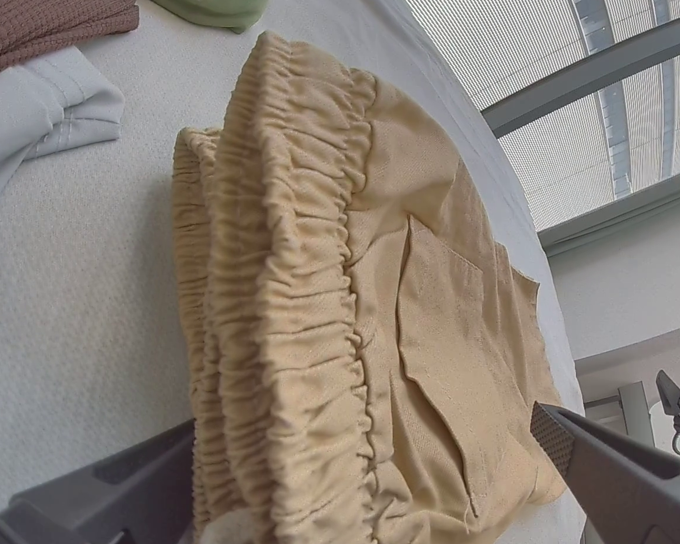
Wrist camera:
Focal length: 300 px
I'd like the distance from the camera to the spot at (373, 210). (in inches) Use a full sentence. The distance between the lens and the spot at (373, 210) is 3.3 in.
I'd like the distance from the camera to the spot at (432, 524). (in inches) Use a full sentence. The distance between the lens and the spot at (432, 524) is 2.5 in.
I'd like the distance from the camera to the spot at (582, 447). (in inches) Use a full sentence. The distance between the lens and the spot at (582, 447) is 2.2 in.
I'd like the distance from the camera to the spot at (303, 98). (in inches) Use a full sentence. The distance between the lens and the spot at (303, 98) is 2.5 in.
